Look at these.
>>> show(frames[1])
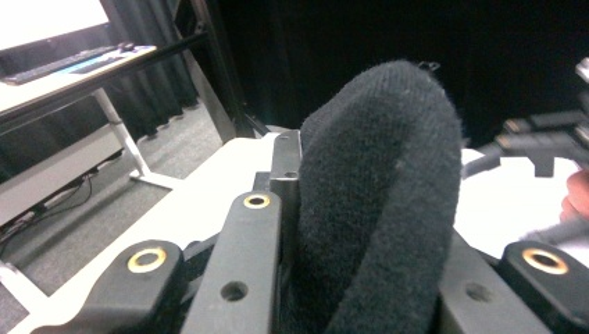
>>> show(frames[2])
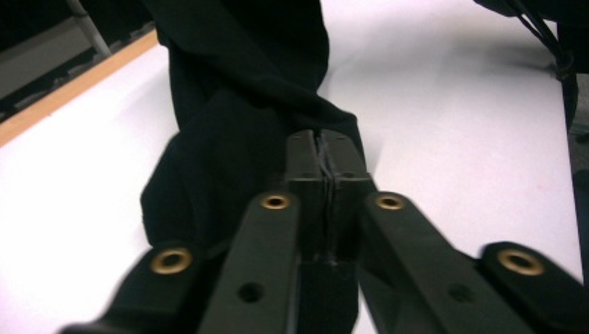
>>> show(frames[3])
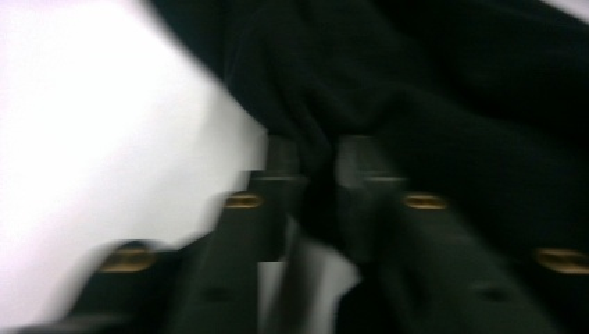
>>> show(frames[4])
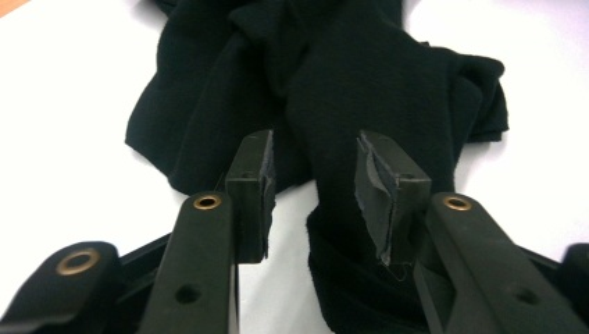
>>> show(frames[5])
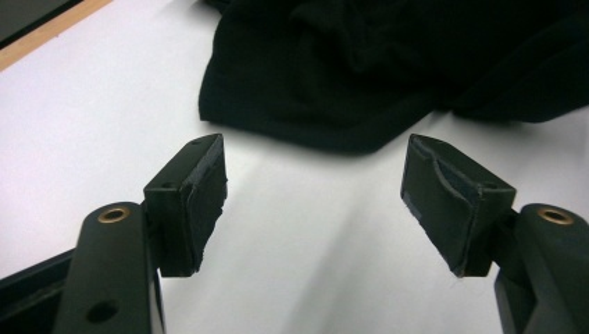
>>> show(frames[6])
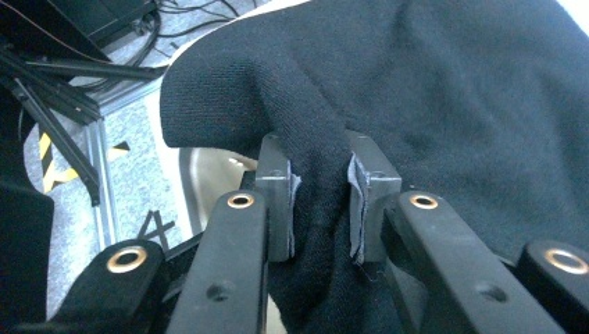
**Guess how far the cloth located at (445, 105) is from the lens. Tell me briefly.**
0.5 feet.

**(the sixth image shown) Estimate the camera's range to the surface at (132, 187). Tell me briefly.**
About 3.3 feet.

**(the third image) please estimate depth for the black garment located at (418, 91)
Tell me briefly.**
Approximately 0.4 feet.

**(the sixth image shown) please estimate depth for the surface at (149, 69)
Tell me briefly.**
Somewhere near 3.8 feet.

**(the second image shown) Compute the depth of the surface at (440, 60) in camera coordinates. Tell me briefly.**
The surface at (440, 60) sits about 1.1 feet away.

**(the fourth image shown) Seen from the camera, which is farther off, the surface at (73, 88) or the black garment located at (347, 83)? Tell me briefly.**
The surface at (73, 88) sits farther back.

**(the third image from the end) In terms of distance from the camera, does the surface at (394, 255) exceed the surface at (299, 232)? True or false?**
False

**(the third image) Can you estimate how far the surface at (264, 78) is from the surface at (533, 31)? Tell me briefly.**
They're about 0.4 feet apart.

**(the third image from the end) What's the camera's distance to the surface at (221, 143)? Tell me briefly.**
The camera is 0.6 feet from the surface at (221, 143).

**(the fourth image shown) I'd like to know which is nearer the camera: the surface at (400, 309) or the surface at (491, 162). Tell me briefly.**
The surface at (400, 309).

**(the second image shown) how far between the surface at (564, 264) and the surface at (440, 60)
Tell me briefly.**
I'd say 0.7 feet.

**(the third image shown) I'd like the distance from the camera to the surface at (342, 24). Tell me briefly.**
0.5 feet from the camera.

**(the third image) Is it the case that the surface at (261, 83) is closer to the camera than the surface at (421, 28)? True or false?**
True

